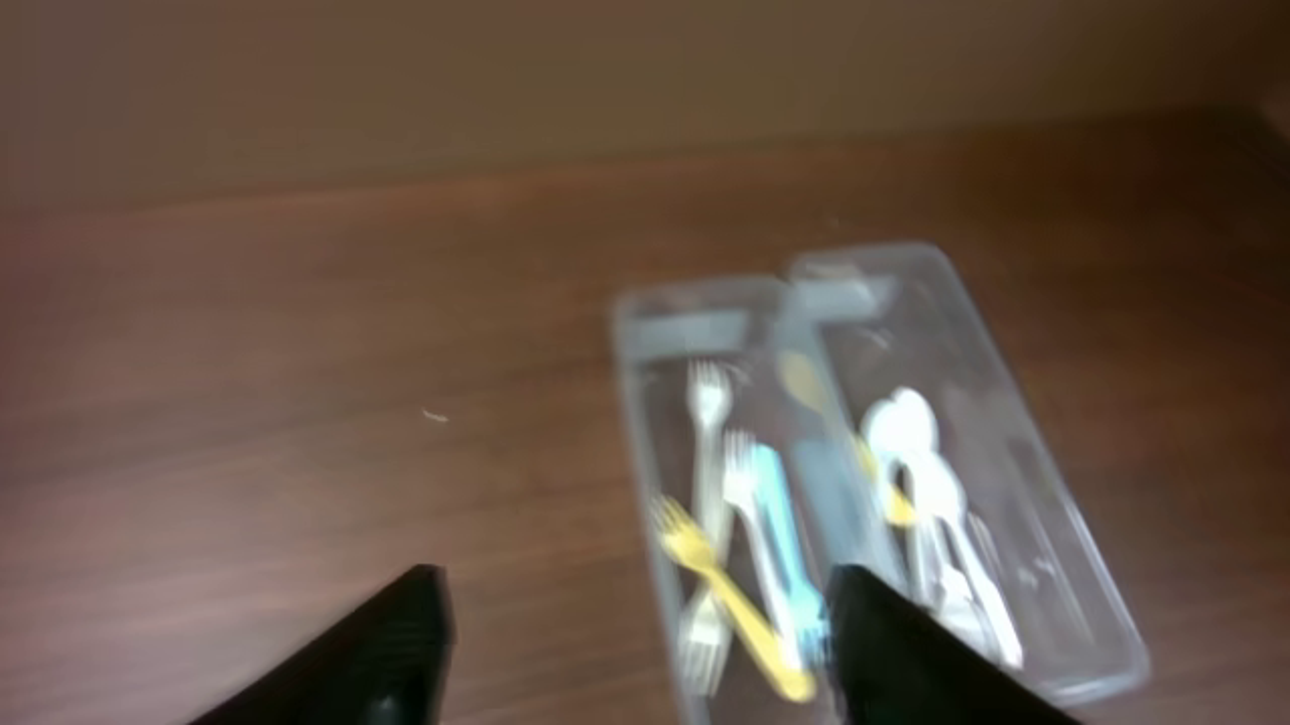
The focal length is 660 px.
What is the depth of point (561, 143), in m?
0.626
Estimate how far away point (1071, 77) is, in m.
0.687
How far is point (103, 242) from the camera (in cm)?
55.5
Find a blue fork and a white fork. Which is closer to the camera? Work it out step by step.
Blue fork: pixel (772, 486), depth ≈ 49.9 cm
White fork: pixel (706, 631), depth ≈ 44.5 cm
Comparison: 44.5 < 49.9
Answer: white fork
